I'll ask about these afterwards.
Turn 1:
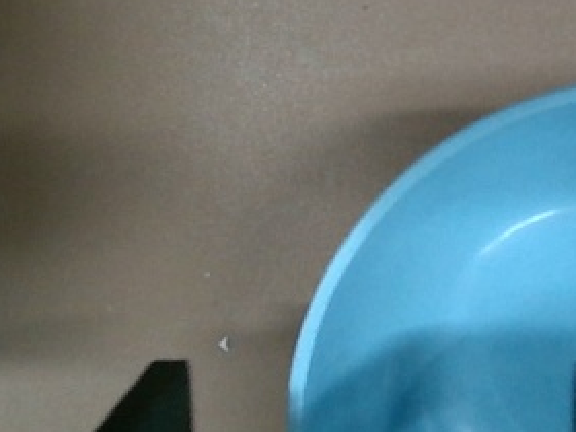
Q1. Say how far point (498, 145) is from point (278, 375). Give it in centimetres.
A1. 8.3 centimetres

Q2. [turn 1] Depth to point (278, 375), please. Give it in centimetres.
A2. 20.4 centimetres

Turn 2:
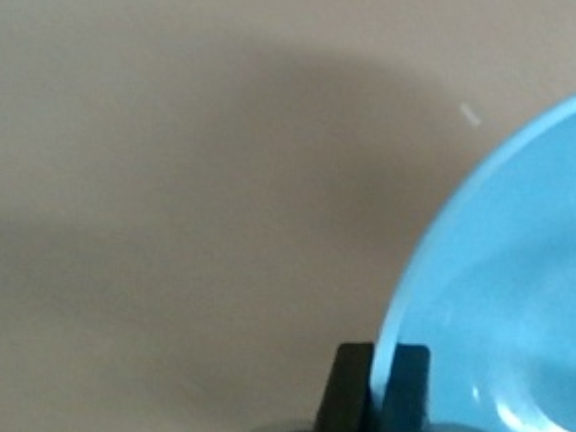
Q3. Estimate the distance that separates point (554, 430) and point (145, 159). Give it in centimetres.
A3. 15.5 centimetres

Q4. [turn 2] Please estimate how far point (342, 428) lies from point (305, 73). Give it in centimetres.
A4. 15.6 centimetres

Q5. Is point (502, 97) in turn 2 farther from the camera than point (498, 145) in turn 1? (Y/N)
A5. Y

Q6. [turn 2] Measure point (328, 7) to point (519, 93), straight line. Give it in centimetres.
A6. 7.3 centimetres

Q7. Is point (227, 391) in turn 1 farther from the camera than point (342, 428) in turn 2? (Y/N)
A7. Y

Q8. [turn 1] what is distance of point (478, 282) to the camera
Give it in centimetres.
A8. 18.5 centimetres

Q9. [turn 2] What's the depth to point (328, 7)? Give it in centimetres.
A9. 26.2 centimetres

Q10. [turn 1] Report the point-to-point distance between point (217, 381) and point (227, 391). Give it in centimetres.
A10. 0.4 centimetres

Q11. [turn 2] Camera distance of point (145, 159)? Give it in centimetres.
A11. 27.1 centimetres

